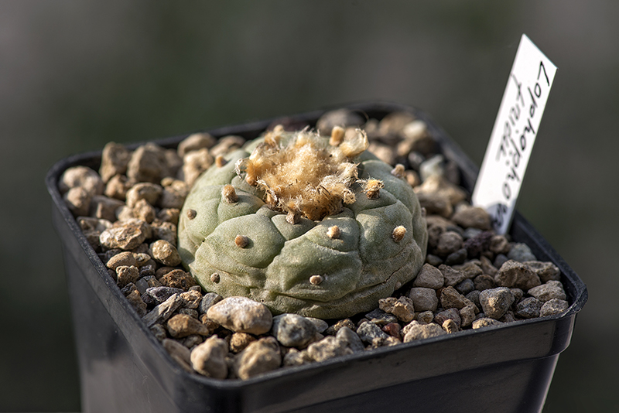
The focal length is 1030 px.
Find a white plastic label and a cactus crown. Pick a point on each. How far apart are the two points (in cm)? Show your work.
White plastic label: at (514, 134), depth ≈ 17.2 cm
Cactus crown: at (305, 171), depth ≈ 15.2 cm
Gap across the image ≈ 3.5 cm
Depth gap = 17.2 - 15.2 = 2.0 cm
Distance = √(gap across the image² + depth gap²) = √(3.5² + 2.0²) = 4.0 cm
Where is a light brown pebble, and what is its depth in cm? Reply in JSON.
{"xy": [241, 315], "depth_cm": 14.1}
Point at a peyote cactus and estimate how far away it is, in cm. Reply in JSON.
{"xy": [303, 224], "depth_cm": 14.7}
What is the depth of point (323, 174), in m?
0.15
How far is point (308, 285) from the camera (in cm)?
14.4
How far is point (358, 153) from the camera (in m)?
0.16
